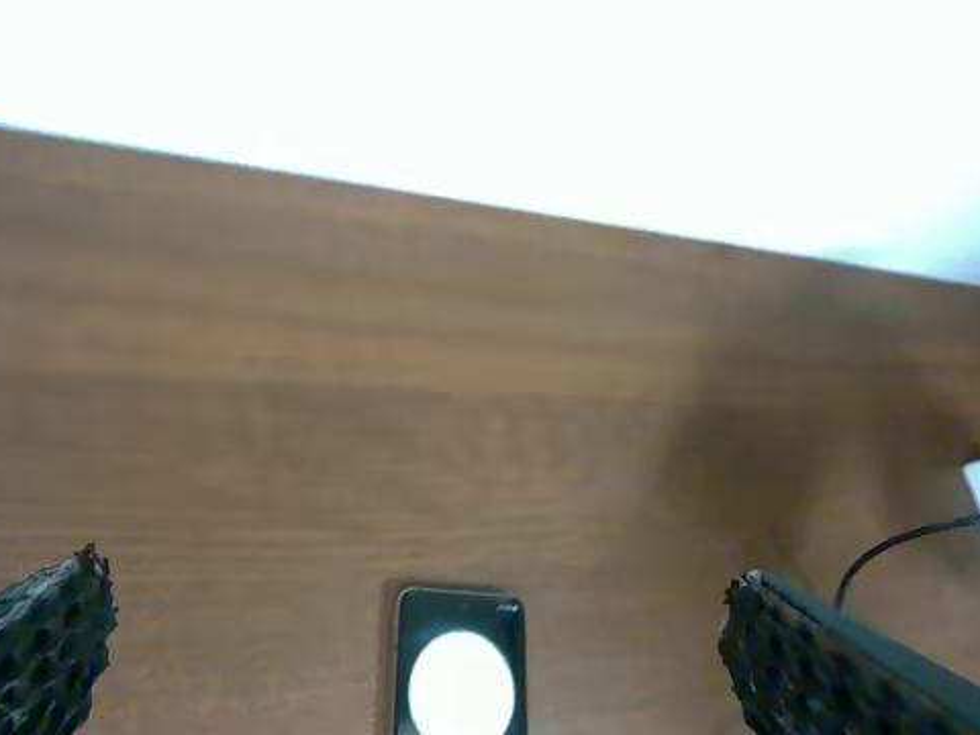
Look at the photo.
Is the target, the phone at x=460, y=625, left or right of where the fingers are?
right
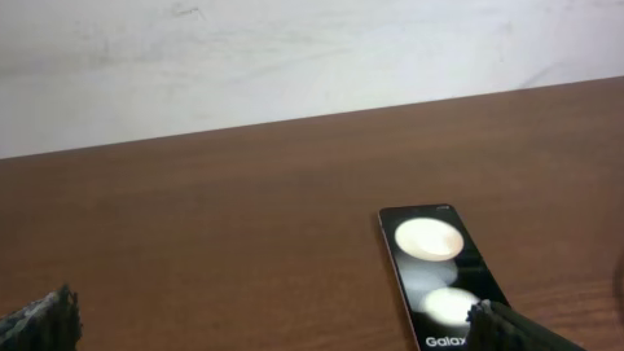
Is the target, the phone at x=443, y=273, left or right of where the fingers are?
right
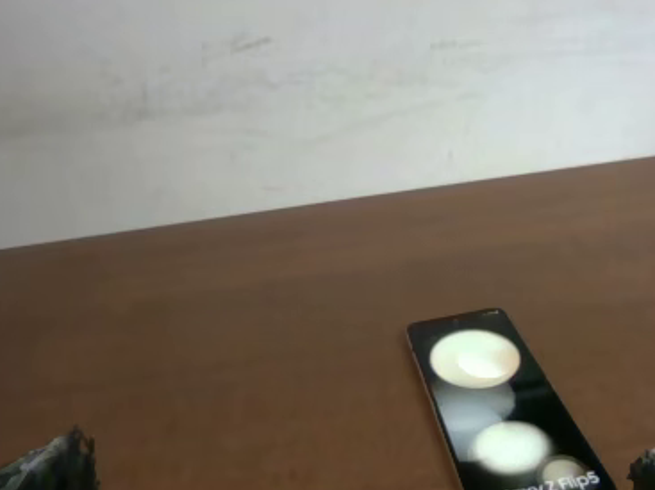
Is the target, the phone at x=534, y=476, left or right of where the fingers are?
right
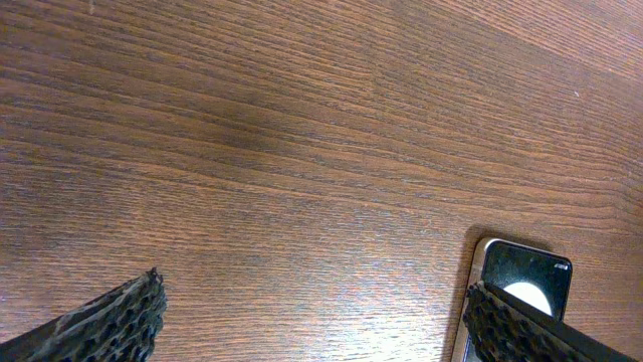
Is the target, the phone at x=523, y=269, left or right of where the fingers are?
right
